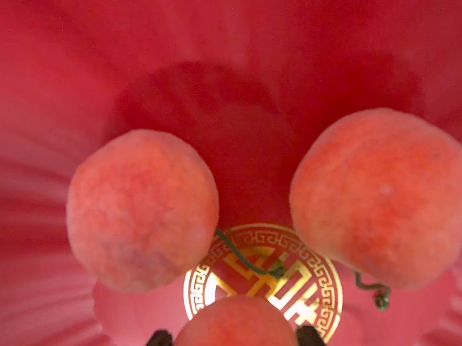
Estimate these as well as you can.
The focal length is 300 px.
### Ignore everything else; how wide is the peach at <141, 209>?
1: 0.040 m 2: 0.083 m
1

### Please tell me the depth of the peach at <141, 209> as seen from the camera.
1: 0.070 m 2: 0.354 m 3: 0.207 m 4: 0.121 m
1

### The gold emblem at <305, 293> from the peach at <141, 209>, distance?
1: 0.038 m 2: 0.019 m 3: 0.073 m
3

